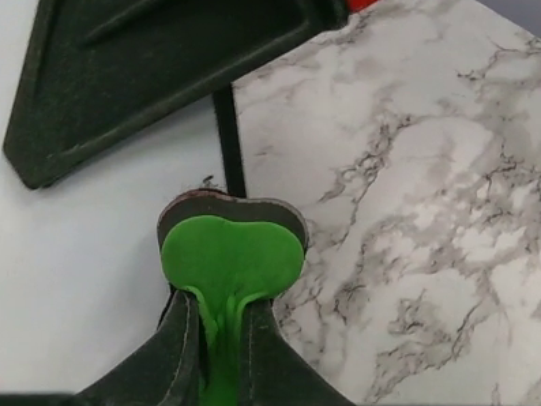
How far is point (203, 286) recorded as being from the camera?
0.418 ft

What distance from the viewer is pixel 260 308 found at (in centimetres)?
13.1

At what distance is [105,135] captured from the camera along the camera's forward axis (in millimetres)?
128

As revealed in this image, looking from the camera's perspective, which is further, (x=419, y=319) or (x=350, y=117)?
(x=350, y=117)

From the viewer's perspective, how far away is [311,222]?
0.324 m

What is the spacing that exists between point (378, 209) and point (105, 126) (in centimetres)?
23.5

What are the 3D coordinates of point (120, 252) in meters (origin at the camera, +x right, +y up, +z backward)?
(-0.040, -0.013, -0.142)

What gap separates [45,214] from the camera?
136 mm

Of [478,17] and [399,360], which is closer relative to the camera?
[399,360]

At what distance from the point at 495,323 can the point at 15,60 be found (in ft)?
0.918

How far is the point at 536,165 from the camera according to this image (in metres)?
0.374

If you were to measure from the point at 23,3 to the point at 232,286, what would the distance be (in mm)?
83

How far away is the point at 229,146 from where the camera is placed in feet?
0.498

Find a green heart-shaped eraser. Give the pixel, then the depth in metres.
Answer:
[230, 254], 0.126 metres

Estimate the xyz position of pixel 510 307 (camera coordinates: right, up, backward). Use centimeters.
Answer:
(14.0, -6.1, -31.2)

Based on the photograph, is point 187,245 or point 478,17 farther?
point 478,17

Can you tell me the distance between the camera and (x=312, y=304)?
0.970 ft
